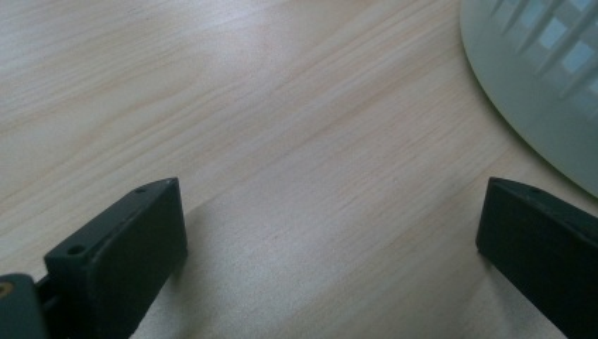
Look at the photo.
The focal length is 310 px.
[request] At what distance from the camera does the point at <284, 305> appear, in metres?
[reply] 0.094 metres
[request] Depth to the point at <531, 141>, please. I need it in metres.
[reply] 0.113 metres
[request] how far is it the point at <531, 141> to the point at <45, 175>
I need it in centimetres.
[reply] 18.0 centimetres
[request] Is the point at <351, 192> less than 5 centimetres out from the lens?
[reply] No
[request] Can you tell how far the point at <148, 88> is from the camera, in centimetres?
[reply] 12.9 centimetres
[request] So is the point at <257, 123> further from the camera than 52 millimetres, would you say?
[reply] Yes
